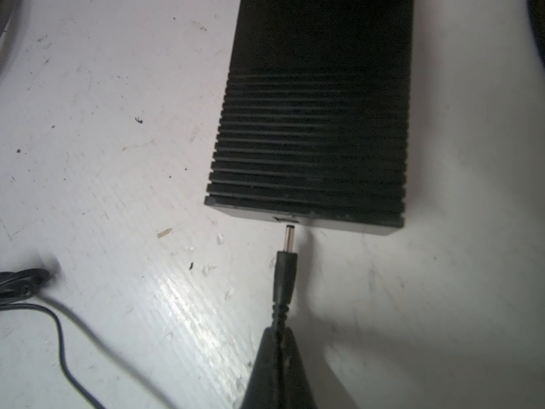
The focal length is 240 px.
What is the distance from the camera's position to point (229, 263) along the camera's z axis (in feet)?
0.36

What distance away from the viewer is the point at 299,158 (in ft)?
0.27

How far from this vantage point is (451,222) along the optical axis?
3.59 inches

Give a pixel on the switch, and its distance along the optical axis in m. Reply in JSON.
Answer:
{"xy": [311, 117], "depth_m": 0.084}

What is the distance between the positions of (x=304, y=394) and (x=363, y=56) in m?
0.10

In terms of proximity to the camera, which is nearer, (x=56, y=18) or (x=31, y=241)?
(x=31, y=241)

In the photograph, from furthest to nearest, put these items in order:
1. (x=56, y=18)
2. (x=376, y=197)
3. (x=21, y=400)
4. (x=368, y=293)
(x=56, y=18) > (x=21, y=400) > (x=368, y=293) > (x=376, y=197)

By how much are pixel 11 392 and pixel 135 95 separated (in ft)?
0.51

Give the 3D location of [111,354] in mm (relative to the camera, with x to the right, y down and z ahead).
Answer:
(-76, 66, 118)

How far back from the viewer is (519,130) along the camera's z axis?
90mm

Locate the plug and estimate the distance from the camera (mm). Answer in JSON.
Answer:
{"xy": [285, 272], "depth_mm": 93}

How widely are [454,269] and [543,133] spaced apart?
5.9 cm

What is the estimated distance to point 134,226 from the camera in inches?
4.96

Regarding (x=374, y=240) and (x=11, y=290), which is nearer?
(x=374, y=240)

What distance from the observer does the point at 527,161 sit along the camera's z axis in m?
0.09

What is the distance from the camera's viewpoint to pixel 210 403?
104 millimetres

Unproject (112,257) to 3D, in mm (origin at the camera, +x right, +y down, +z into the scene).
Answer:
(-81, 25, 126)

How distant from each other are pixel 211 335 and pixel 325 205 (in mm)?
75

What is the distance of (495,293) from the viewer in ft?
0.28
